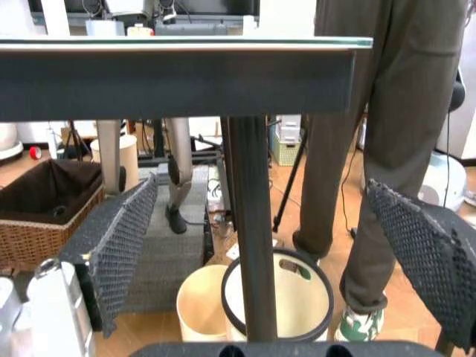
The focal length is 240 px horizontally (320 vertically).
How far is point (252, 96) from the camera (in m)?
0.203
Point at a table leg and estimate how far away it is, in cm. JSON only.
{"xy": [247, 132], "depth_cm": 27.2}
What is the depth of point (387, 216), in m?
0.112
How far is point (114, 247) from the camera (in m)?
0.080
